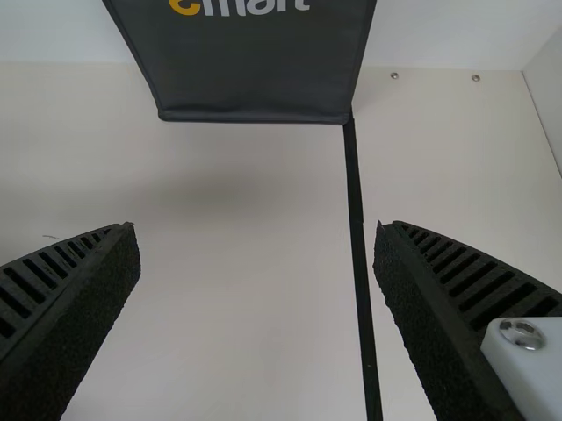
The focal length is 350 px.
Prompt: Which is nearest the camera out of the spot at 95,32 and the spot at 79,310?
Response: the spot at 79,310

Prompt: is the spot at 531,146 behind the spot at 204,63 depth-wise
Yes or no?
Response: yes

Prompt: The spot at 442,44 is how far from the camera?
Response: 55cm

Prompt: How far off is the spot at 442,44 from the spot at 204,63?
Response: 38cm

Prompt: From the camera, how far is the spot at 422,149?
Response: 52cm

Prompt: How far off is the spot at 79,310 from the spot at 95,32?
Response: 60cm

